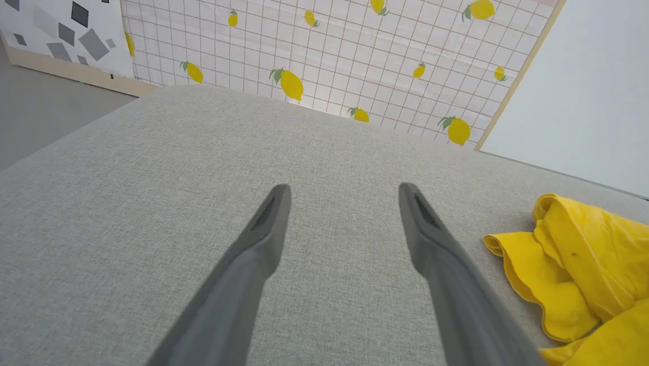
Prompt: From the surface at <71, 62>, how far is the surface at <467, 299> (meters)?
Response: Roughly 1.422 meters.

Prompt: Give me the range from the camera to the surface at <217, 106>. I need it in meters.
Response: Roughly 0.394 meters.

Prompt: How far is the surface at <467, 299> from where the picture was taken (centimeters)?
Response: Roughly 7.1 centimeters.

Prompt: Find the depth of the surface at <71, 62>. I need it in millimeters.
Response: Roughly 995 millimeters.

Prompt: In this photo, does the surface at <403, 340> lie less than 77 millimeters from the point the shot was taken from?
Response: No.

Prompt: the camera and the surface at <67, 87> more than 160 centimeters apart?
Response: No.

